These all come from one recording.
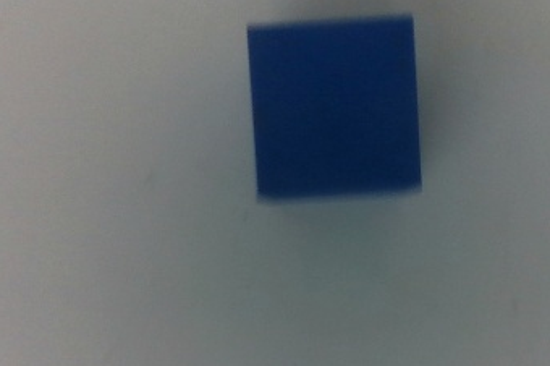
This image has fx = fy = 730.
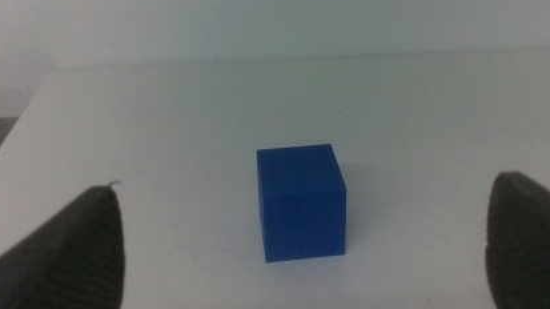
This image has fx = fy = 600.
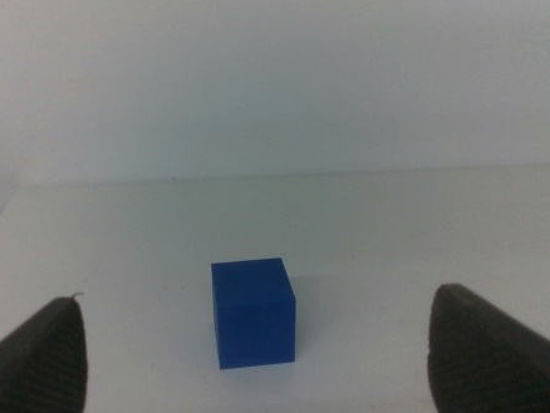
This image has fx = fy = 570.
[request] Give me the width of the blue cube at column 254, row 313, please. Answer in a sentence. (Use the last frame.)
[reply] To grasp the blue cube at column 254, row 313, the gripper must open about 0.050 metres.
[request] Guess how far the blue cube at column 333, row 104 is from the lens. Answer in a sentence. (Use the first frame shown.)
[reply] From the lens, the blue cube at column 333, row 104 is about 0.216 metres away.
